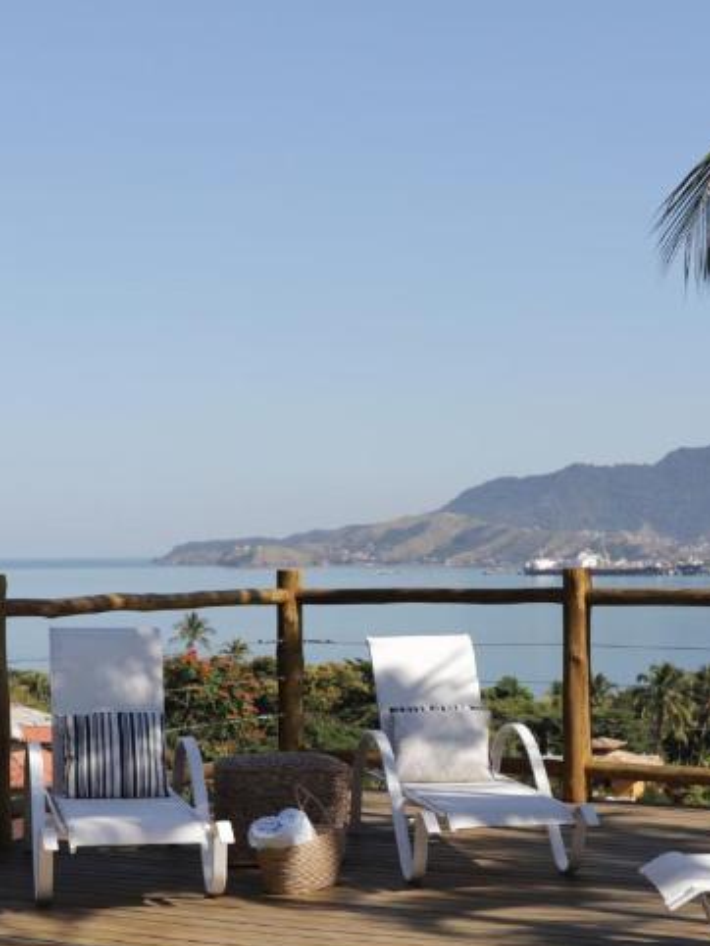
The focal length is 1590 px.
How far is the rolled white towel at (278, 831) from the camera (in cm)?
561.7
